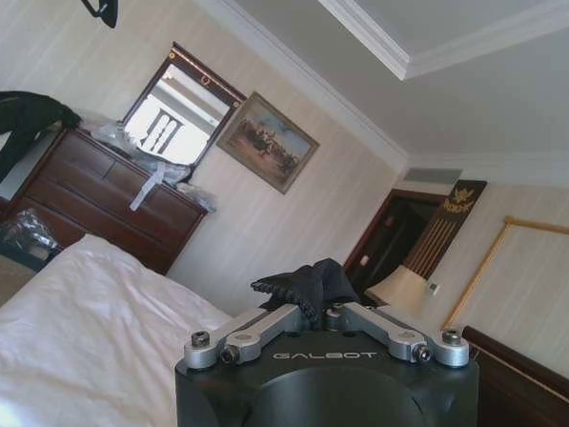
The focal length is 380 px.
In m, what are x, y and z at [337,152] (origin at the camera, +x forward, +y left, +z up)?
(3.826, -0.545, 0.626)

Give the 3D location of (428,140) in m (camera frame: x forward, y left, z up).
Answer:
(3.497, -1.354, 0.686)

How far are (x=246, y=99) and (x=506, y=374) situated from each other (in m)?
2.86

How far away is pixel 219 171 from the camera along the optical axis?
347.7cm

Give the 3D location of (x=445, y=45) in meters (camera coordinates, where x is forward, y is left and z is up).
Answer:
(2.409, -1.050, 1.097)

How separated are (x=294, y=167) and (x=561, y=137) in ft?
7.06

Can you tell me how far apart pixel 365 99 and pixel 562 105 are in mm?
1677

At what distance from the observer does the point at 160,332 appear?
1.05m

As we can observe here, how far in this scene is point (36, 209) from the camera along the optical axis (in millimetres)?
2634

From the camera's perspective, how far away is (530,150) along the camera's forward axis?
2.67 m

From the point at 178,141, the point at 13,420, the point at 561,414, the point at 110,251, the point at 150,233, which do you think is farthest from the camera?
the point at 178,141

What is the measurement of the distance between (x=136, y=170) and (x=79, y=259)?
176.4cm

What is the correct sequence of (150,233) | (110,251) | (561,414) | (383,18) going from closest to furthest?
(110,251) → (561,414) → (383,18) → (150,233)

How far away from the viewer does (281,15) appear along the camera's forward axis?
3.02 meters

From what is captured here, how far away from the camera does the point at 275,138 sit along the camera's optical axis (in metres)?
3.59

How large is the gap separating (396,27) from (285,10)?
0.91 meters

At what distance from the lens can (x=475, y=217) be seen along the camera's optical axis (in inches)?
111.92

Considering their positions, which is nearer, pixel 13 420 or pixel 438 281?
pixel 13 420

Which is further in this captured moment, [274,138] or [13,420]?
[274,138]

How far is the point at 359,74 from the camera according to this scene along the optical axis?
123.60 inches

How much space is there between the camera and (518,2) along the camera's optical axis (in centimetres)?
183.7

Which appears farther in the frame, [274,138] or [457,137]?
[274,138]

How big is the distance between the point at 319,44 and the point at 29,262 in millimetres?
2640
